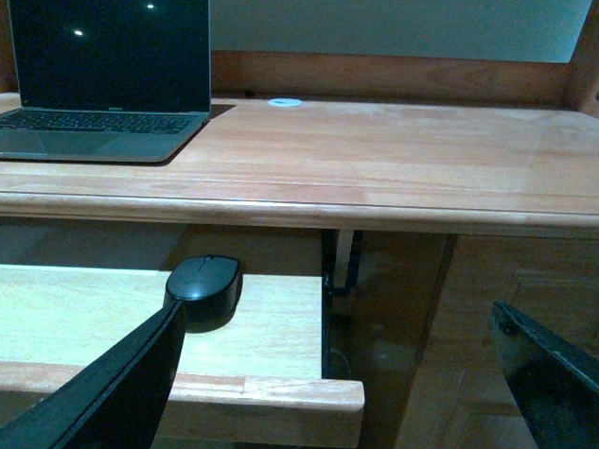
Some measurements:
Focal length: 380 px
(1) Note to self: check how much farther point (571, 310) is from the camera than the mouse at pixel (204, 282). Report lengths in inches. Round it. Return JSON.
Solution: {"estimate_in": 3}
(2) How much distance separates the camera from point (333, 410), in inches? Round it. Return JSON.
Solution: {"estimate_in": 8}
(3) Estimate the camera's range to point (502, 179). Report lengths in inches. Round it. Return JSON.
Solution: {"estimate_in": 15}
